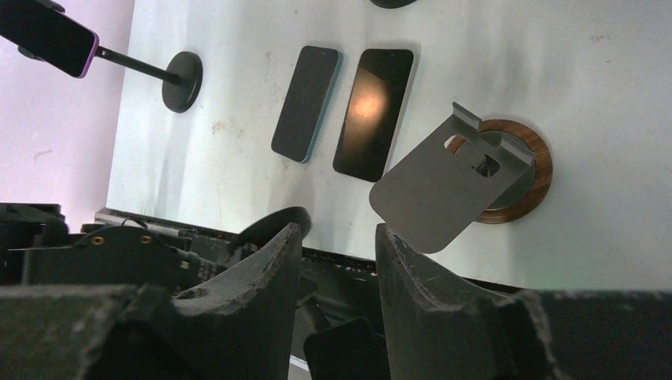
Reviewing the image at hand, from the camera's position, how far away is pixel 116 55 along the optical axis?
0.529 metres

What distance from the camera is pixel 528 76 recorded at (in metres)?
0.297

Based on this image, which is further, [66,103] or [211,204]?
[66,103]

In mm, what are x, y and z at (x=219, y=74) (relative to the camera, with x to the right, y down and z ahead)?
(-198, -194, 566)

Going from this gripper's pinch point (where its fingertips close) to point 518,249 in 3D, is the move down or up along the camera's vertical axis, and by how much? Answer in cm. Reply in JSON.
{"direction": "down", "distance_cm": 3.3}

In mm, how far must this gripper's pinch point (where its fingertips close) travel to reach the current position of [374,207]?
99

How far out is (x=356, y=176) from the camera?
385 millimetres

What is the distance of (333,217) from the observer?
40.3 centimetres

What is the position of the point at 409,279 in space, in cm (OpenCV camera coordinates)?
(1.8, 2.3, 8.7)

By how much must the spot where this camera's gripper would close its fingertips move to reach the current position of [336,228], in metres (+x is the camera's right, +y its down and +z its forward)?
(-0.002, 0.027, 0.250)

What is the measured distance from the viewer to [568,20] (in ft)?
0.929

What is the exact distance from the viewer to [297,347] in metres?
0.408

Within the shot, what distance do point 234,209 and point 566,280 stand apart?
416mm

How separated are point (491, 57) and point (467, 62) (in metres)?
0.022

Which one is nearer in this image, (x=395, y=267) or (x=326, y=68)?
(x=395, y=267)

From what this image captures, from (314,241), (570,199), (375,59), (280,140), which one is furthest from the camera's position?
(280,140)

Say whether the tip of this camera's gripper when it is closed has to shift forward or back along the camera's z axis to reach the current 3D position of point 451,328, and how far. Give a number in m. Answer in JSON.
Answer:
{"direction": "back", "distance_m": 0.100}

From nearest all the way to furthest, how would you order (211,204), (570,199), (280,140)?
(570,199) → (280,140) → (211,204)

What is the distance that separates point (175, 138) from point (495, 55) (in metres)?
0.548

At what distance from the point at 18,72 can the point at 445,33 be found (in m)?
0.828

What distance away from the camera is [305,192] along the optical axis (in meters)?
0.432

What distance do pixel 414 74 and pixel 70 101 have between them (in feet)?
2.569

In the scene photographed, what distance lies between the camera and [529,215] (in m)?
0.286

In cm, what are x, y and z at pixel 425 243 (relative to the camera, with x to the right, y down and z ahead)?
(5.7, 3.5, 22.4)

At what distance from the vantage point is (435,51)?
34.9 centimetres

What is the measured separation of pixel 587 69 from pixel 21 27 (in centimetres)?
67.7

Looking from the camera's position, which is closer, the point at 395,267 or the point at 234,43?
the point at 395,267
